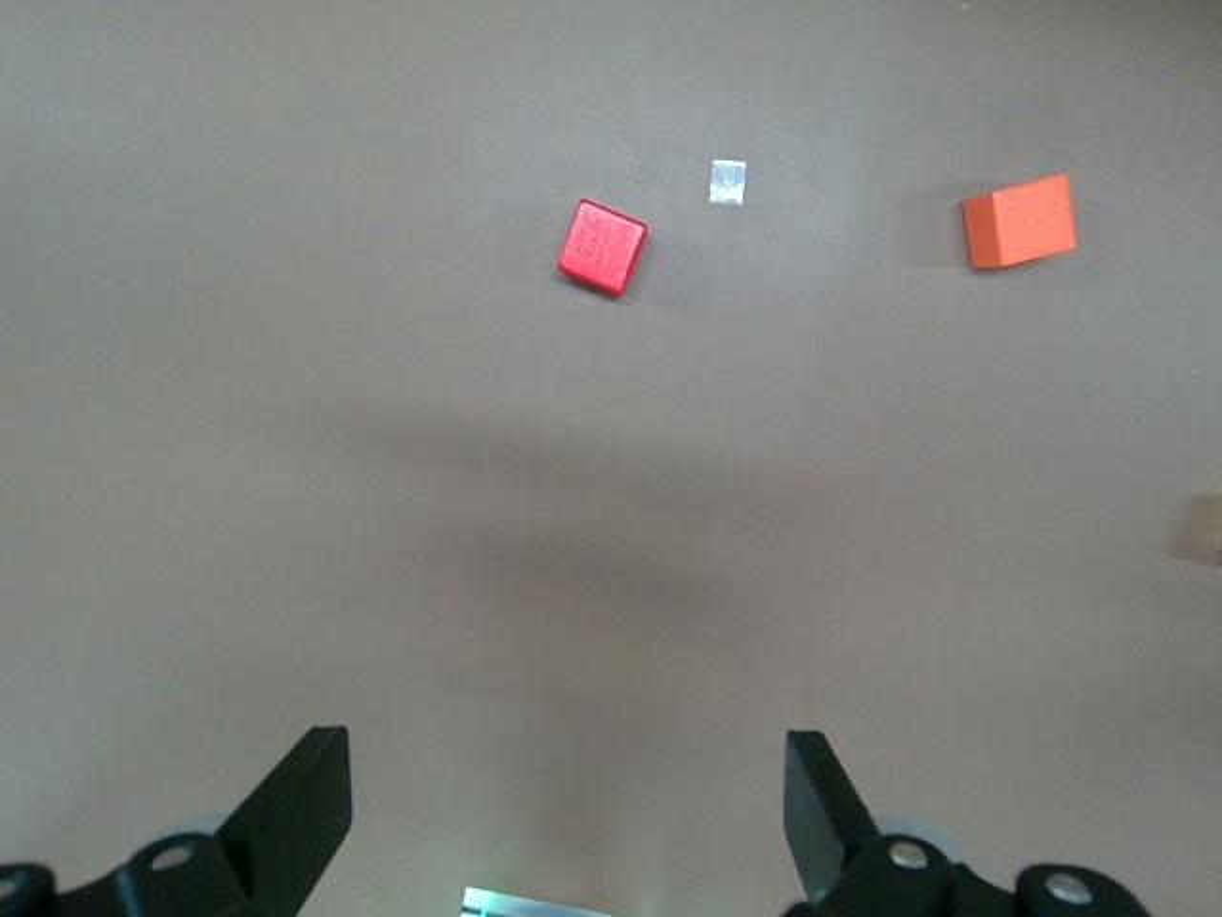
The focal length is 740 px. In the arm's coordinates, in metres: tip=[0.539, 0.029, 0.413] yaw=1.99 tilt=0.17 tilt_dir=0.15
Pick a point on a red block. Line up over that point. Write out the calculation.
Red block: pixel (604, 239)
Spot straight below the gripper: (627, 410)
Offset right in the picture ≈ -0.012 m
Offset up in the picture ≈ 0.125 m
Picture right, in the arm's axes = (cos(yaw), sin(yaw)) = (cos(1.99), sin(1.99)) = (-0.407, 0.913)
Picture up, in the arm's axes = (-sin(yaw), cos(yaw)) = (-0.913, -0.407)
Move = offset right * picture right + offset up * picture up = -0.012 * (-0.407, 0.913) + 0.125 * (-0.913, -0.407) = (-0.109, -0.062) m
Goal = tip + move = (0.539, 0.029) + (-0.109, -0.062) = (0.430, -0.033) m
Length of the move = sqrt((-0.109)^2 + (-0.062)^2) = 0.125 m
Lined up before the move (within 0.02 m)? 0.125 >= 0.02, so no
